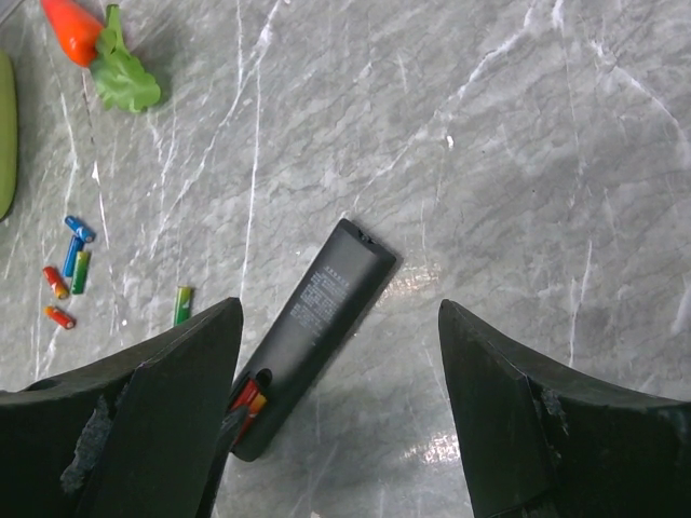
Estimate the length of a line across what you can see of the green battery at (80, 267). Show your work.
Actual size ≈ 4.3 cm
Opposite edges: (76, 293), (84, 252)
Size in pixels = √((84 − 76)² + (293 − 252)²) = 42 px
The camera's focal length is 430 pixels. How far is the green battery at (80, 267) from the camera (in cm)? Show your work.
Distance from the camera = focal length × actual size / size in pixels = 430 × 4.3 / 42 = 44.0 cm
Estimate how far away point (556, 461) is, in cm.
6.1
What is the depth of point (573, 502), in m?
0.062
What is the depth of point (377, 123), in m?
0.288
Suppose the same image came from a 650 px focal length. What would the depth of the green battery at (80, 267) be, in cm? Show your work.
Distance from the camera = focal length × actual size / size in pixels = 650 × 4.3 / 42 = 66.5 cm
